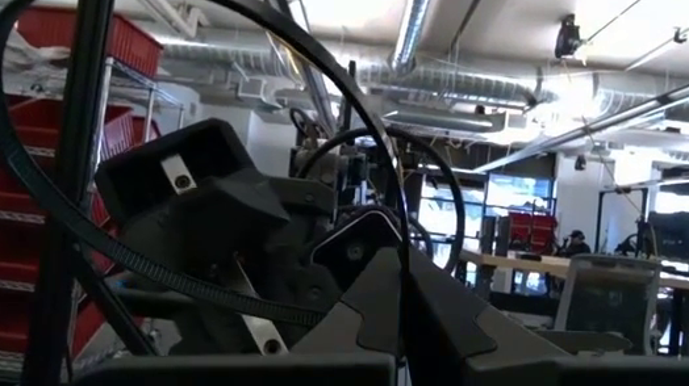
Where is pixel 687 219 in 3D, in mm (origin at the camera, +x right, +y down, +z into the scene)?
(2644, 208, 3134)

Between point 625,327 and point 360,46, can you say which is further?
point 360,46

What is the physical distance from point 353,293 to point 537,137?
551.9cm

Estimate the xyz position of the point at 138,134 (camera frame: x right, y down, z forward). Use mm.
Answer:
(-1167, -333, 2434)

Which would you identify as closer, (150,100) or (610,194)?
(150,100)

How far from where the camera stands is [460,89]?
4.407m

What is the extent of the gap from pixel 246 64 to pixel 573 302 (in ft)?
12.399

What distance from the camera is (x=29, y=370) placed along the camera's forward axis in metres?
0.568

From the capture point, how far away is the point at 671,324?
7.407ft

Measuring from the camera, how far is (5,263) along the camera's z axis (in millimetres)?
2058

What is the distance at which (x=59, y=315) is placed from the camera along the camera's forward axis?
578 millimetres

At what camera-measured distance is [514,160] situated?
5.208 m

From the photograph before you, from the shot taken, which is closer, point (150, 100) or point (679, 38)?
point (150, 100)

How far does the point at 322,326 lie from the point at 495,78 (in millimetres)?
4675

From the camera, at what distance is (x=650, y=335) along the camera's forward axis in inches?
74.74

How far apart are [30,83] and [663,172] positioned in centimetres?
595.6

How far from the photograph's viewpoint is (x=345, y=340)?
61mm

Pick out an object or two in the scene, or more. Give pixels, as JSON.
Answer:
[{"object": "ziptie", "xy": [233, 307]}]
